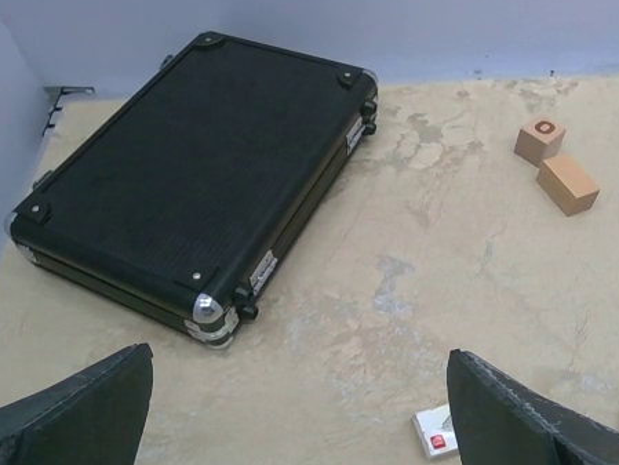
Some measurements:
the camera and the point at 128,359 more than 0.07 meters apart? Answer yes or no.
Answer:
Yes
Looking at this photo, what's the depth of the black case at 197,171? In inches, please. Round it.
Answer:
18 inches
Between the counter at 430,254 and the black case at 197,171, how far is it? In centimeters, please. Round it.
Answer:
21 centimeters
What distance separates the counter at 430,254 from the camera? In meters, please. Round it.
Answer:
0.45 meters
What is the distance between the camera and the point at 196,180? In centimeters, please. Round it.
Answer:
44 centimeters
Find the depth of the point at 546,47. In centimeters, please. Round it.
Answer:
60 centimeters
